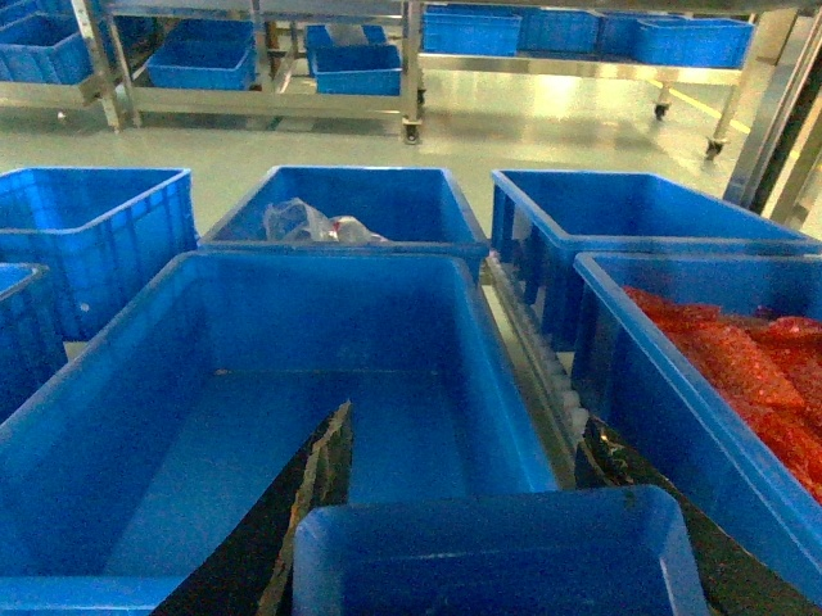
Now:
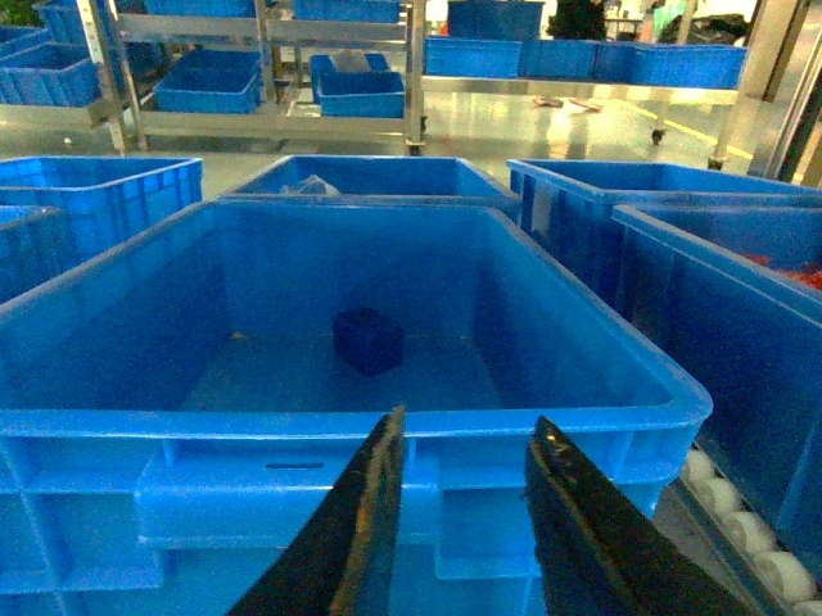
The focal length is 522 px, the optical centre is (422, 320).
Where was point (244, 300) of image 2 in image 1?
[226, 341]
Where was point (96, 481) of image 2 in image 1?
out of view
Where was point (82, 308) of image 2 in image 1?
[68, 411]
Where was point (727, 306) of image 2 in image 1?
[658, 386]
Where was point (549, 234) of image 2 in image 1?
[525, 255]
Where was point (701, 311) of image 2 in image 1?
[640, 381]
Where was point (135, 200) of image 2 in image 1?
[124, 229]
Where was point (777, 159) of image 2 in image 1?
[753, 183]
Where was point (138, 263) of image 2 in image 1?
[119, 346]
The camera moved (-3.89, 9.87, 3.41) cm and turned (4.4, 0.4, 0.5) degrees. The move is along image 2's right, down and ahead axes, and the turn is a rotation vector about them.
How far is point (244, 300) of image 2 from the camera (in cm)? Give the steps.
Same point in image 1: (226, 341)
Lens distortion: small
With the camera's turn undone = (226, 341) rotated by (-4.4, -0.4, -0.5) degrees = (221, 383)
Disparity in y = 383 - 300 = 83 px
Pixels from centre = 383 - 320 = 63 px
Depth = (focal length * move down - pixels from centre * move ahead) / disparity = (522 * 9.87 - 63 * 3.41) / 83 = (5152.14 - 214.83) / 83 = 4937.31 / 83 = 59.5 cm
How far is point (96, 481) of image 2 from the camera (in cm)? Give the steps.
Same point in image 1: out of view, so can't triangulate
Depth ≈ 18.1 cm
